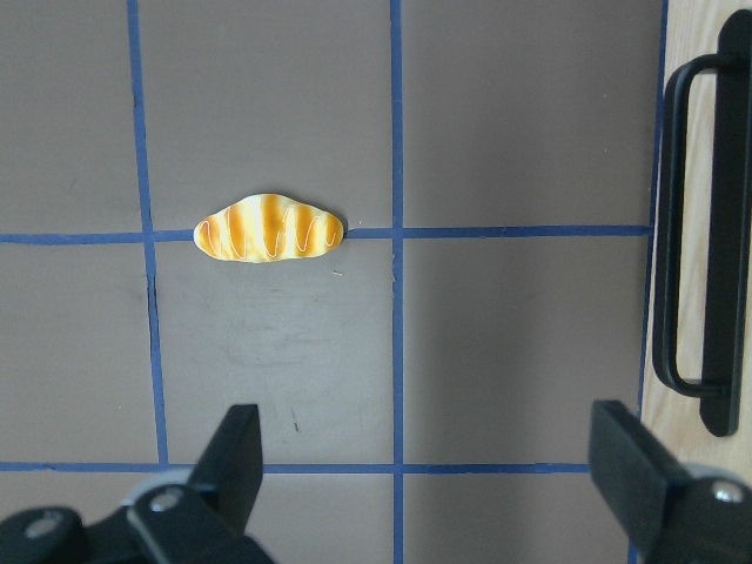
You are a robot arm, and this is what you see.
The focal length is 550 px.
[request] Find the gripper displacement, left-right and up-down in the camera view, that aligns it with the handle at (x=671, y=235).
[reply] 16.8 centimetres to the right, 2.6 centimetres up
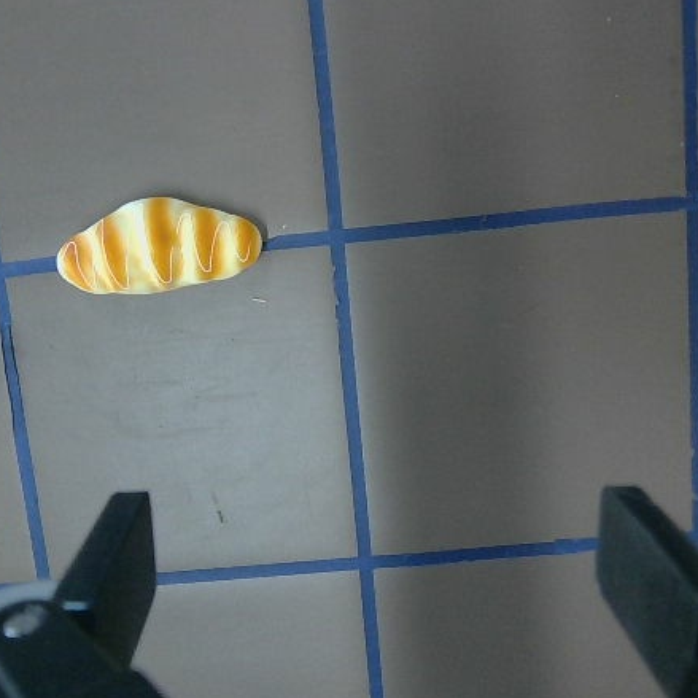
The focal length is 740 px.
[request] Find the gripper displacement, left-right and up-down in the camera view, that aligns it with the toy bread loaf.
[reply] 12.3 centimetres to the left, 1.9 centimetres up
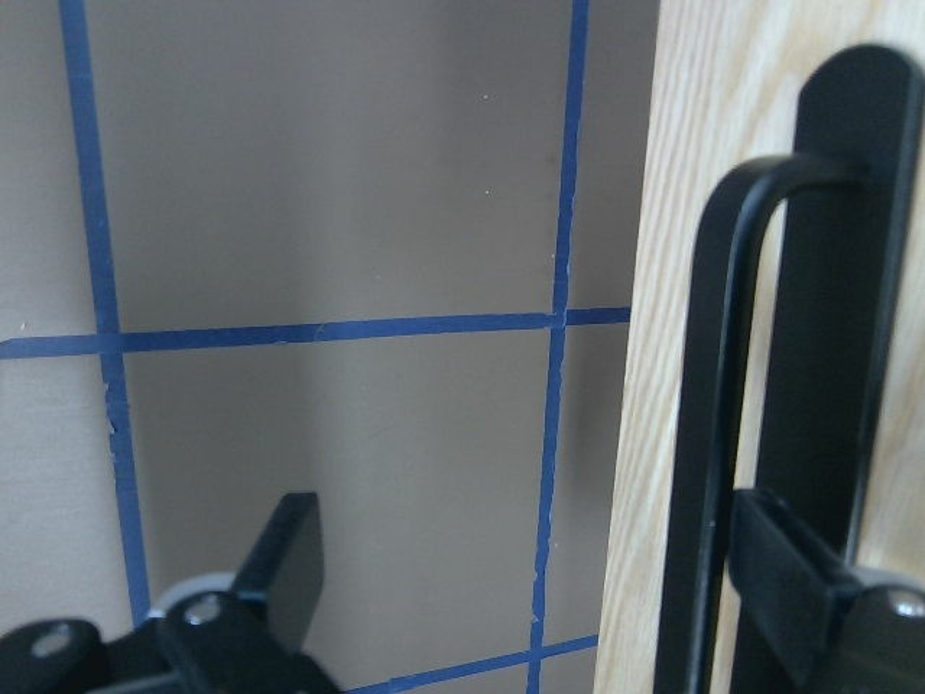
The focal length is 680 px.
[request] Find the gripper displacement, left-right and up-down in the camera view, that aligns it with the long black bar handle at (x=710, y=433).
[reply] 3.6 centimetres to the right, 2.6 centimetres up
